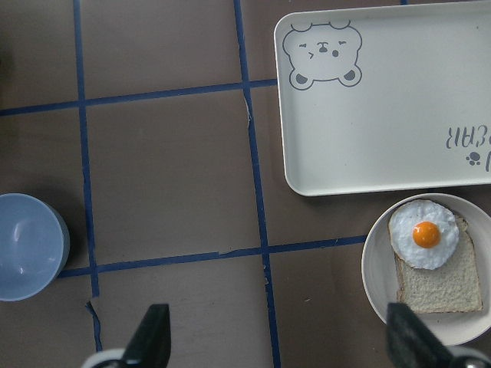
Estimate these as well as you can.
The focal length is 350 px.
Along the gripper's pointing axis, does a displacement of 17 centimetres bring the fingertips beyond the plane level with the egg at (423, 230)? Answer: No
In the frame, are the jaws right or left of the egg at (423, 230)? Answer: Left
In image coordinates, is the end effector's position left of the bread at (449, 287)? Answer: Yes
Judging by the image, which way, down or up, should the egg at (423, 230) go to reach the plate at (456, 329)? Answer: Down
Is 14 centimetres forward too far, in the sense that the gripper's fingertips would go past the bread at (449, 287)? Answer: No
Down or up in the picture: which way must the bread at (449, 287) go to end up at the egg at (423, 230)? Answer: Up
